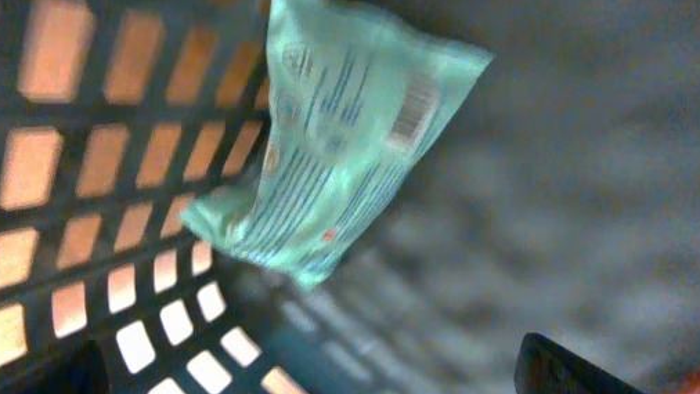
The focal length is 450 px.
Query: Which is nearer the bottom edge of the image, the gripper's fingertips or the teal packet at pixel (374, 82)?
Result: The gripper's fingertips
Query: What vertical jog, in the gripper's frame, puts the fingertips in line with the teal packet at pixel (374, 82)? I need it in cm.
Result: Up: 4.1 centimetres
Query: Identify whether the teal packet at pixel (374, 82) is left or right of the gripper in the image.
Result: Right
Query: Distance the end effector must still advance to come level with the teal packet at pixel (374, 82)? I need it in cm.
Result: 8.9 centimetres
